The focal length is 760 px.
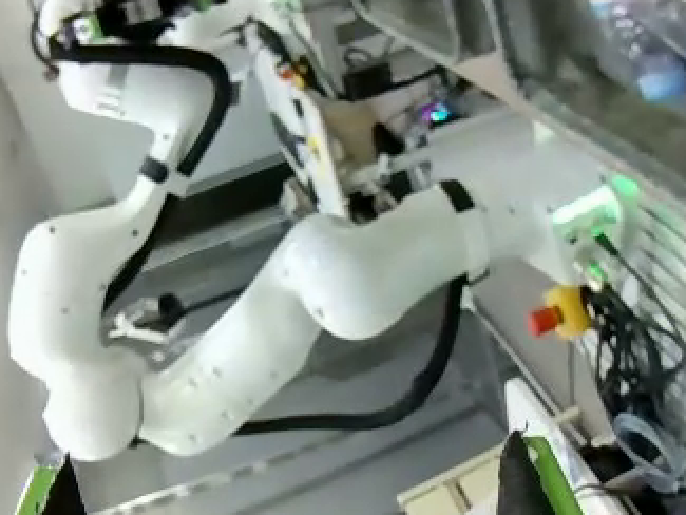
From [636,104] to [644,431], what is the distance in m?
0.576

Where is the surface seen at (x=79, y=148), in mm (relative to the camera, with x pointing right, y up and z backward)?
(-2059, 862, -5760)

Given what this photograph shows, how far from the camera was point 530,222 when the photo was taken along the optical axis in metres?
0.885

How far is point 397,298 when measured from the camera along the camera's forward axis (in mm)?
837

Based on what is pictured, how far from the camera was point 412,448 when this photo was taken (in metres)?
3.972

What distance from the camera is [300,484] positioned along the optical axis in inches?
151.67

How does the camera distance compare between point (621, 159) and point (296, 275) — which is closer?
point (621, 159)

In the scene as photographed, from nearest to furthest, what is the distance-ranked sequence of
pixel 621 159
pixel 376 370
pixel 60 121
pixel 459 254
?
1. pixel 621 159
2. pixel 459 254
3. pixel 376 370
4. pixel 60 121

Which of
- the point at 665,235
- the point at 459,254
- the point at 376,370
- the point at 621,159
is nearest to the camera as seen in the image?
the point at 621,159

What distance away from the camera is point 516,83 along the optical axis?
1.792ft

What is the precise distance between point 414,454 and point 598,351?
3.046m

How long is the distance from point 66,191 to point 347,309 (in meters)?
5.551

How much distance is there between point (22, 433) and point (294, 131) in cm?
216.4

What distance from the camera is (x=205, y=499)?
12.447ft

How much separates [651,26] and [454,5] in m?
0.221

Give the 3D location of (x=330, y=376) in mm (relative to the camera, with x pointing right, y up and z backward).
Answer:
(-67, -676, -4335)

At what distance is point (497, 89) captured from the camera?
786 millimetres

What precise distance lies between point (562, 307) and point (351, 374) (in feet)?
10.983

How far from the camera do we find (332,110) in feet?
8.110

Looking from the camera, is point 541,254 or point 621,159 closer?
point 621,159

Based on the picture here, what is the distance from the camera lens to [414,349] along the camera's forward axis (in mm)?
4457

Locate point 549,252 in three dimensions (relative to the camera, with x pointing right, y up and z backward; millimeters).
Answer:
(252, 7, -914)
